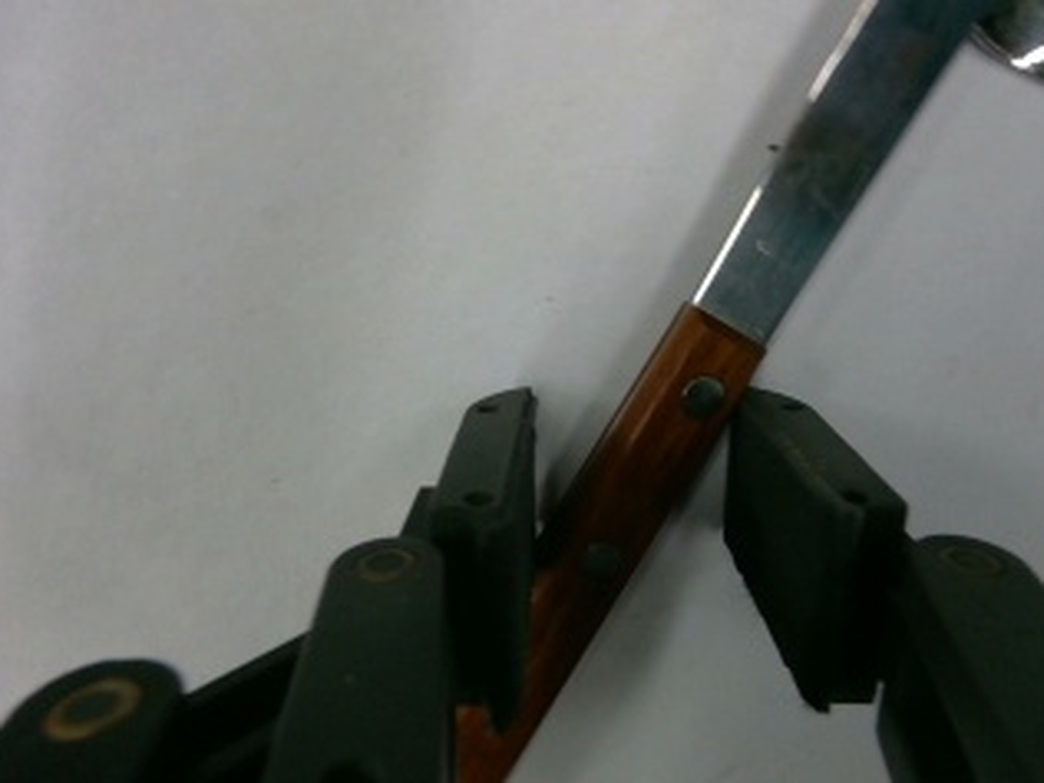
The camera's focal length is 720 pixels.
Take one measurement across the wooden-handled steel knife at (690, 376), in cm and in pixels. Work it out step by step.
Real span ≈ 1.4 cm
Endpoints: (652, 353), (733, 403)
Apparent span = √((733 - 652)² + (403 - 353)²) = 95 px
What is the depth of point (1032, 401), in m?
0.105
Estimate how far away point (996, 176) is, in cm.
9.9
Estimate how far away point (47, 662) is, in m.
0.122
